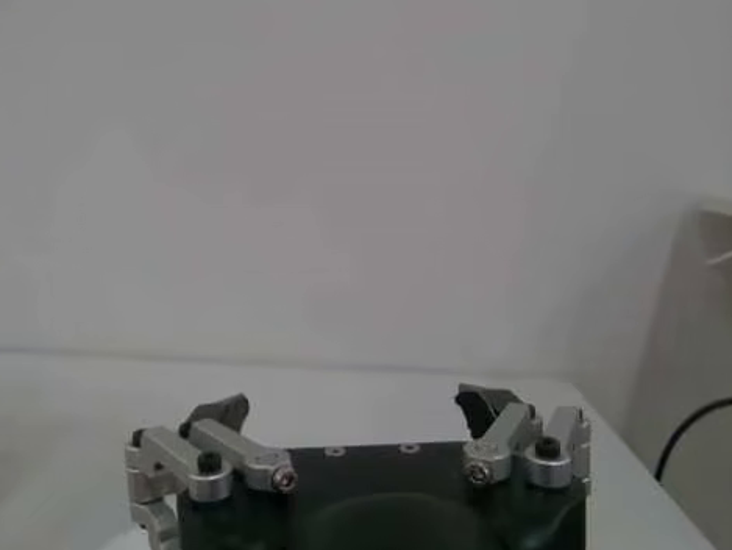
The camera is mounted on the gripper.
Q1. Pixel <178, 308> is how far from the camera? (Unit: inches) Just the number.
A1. 23.9

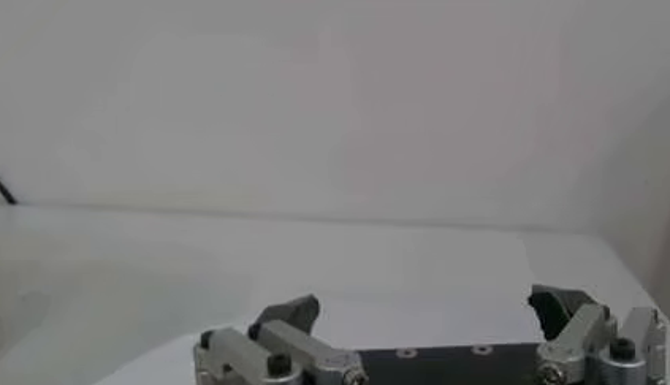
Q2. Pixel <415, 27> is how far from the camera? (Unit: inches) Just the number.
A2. 21.8

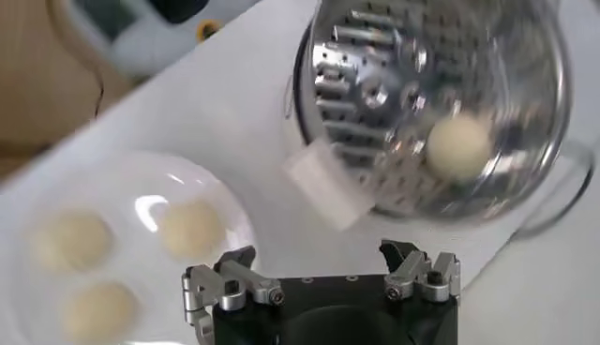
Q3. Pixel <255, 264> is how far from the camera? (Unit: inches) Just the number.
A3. 18.7

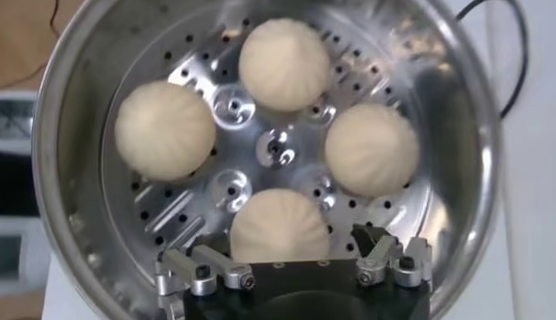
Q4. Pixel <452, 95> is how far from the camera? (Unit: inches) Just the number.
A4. 9.4

